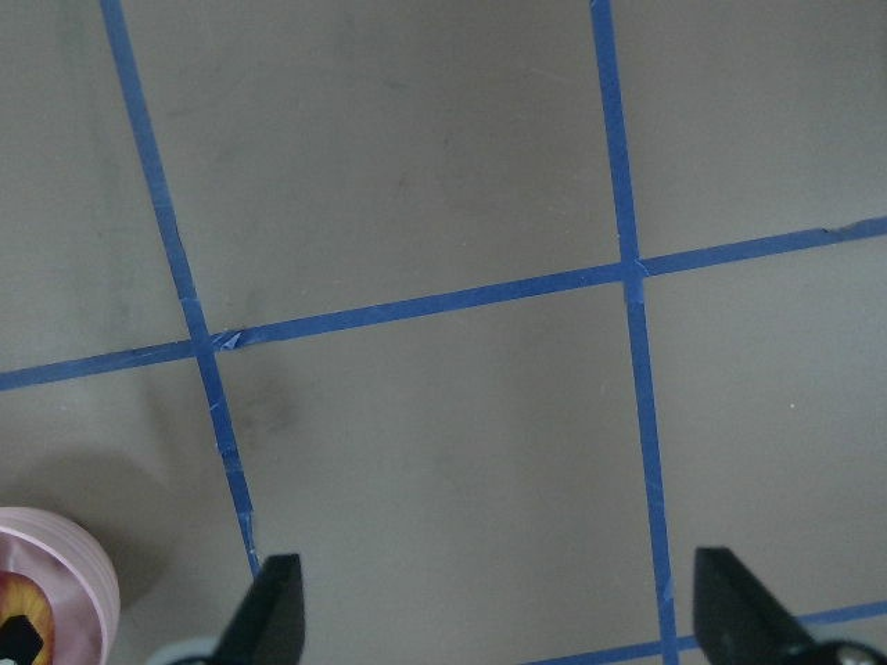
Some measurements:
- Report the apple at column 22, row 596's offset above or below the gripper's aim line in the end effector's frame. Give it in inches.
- Go 3.4 inches down.
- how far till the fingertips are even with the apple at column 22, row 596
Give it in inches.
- About 5.6 inches along the axis.
